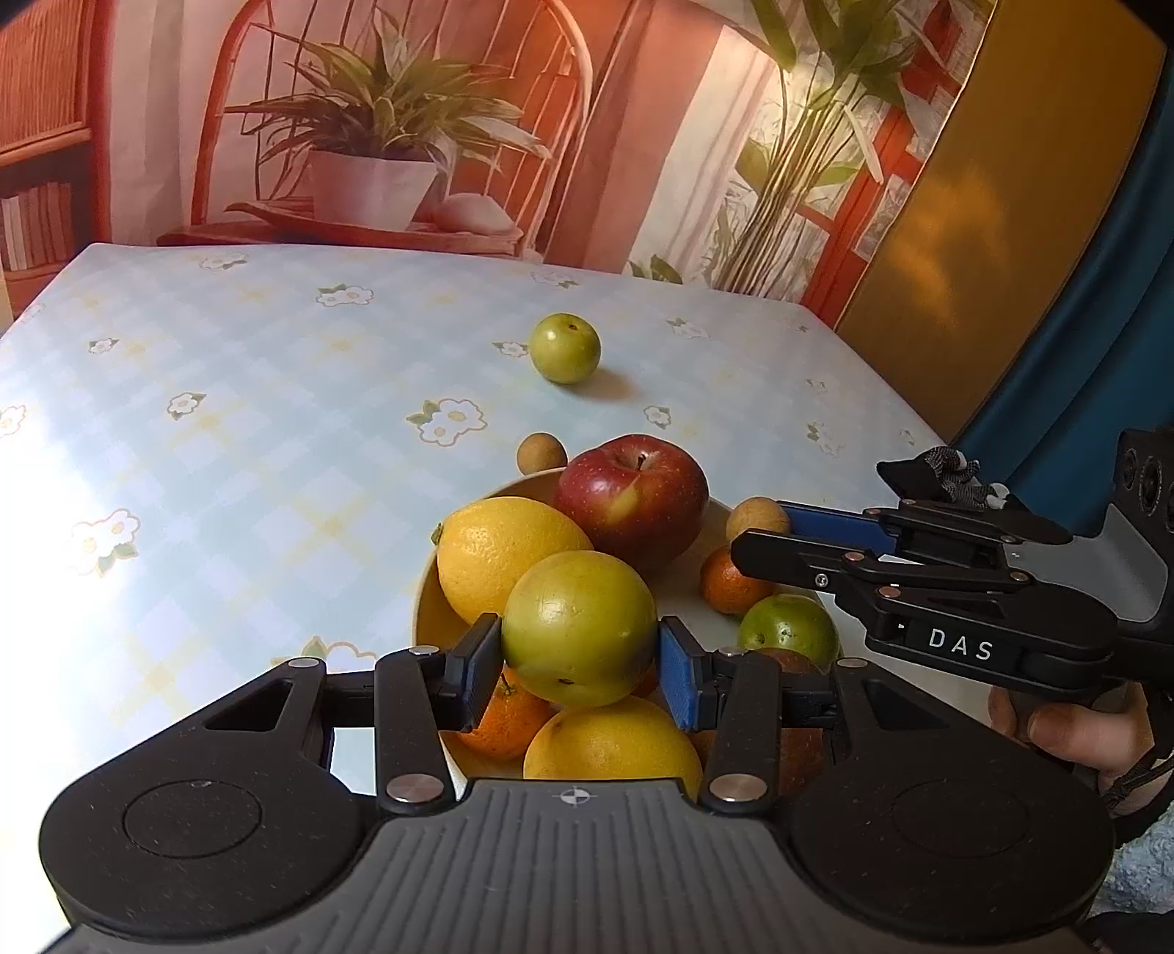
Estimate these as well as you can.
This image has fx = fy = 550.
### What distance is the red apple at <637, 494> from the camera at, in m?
Depth: 0.224 meters.

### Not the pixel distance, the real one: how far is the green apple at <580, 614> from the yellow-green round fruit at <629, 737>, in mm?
About 40 millimeters.

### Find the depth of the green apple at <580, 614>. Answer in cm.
Somewhere near 13.2 centimeters.

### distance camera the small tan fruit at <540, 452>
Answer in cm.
Somewhere near 28.5 centimeters.

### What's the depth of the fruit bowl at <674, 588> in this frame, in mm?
Roughly 266 millimeters from the viewpoint.

